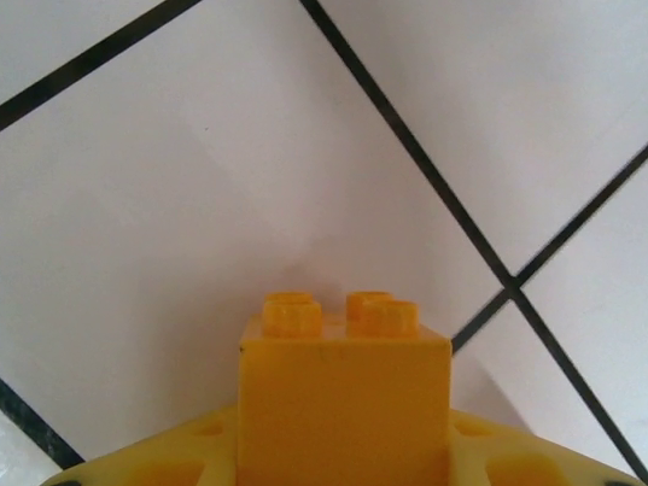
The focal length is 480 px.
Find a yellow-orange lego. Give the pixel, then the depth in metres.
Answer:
(344, 429), 0.068 metres

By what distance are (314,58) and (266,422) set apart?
8.0 centimetres

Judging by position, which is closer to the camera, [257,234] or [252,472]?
[252,472]

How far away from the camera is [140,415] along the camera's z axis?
9.7 cm

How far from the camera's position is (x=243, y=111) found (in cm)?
10.5

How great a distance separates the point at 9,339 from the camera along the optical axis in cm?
9.1

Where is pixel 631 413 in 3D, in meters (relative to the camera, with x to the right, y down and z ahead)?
(0.089, 0.049, 0.133)

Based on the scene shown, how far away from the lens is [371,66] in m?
0.11

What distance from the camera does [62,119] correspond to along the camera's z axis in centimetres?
9.5

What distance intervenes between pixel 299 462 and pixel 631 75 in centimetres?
13.9

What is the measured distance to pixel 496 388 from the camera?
121 mm

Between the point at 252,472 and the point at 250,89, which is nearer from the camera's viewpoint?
the point at 252,472

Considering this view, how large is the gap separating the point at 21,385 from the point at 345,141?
0.275ft

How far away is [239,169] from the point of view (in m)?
0.10

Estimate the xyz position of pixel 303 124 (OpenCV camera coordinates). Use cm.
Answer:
(-0.5, -2.7, 10.8)

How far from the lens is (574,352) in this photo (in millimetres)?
128

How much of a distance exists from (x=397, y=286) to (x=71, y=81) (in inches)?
3.22

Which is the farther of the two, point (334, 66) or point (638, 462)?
point (638, 462)
